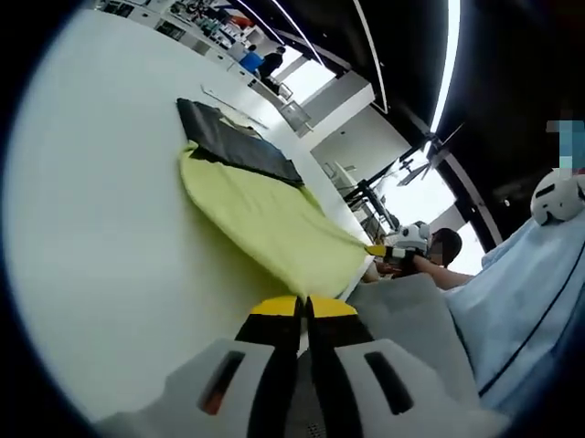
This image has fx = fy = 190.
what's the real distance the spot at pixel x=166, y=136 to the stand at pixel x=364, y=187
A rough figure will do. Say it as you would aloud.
one hundred nine centimetres
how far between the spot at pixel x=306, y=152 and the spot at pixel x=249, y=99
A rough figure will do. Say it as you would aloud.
forty centimetres
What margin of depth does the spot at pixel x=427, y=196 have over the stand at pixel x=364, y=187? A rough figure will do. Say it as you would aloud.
two hundred eighty-four centimetres
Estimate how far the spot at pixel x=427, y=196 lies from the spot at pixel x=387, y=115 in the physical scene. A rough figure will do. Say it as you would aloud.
two hundred forty-six centimetres
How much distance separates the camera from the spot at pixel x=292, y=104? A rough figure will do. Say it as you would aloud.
two hundred seventy-two centimetres
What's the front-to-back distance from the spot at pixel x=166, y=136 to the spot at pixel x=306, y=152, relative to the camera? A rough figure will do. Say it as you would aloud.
seventy-five centimetres
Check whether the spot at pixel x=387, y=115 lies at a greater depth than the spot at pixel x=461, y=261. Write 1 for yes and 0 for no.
1
